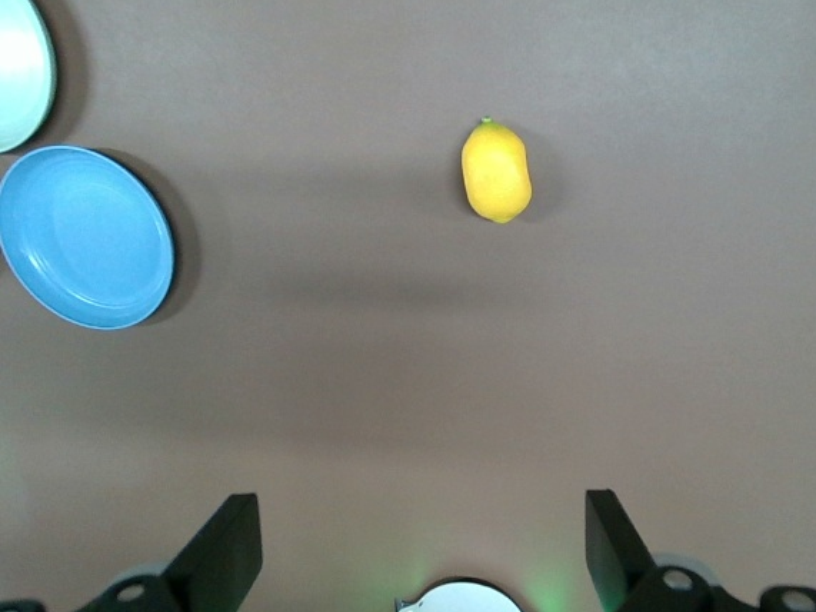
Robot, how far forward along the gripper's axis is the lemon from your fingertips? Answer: 12.3 inches
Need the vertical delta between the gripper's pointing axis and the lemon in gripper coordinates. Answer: up 5.5 inches
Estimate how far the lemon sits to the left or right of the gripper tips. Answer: right 1.6 inches
